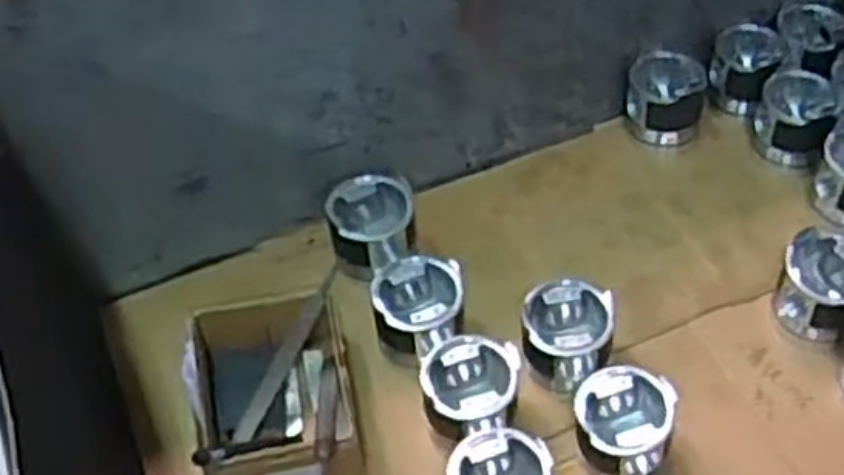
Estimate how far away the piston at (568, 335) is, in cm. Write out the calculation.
Edge pixels: (568, 277), (568, 393)
Real size ≈ 12.5 cm
Size in pixels = 393 − 277 = 116 px
Focal length ≈ 1000 px
Depth = focal length × real size ÷ size in pixels = 1000 × 12.5 ÷ 116 = 107.8 cm
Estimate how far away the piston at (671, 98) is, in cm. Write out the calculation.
Edge pixels: (665, 49), (665, 147)
Real size ≈ 12.8 cm
Size in pixels = 147 − 49 = 98 px
Depth = focal length × real size ÷ size in pixels = 1000 × 12.8 ÷ 98 = 130.6 cm
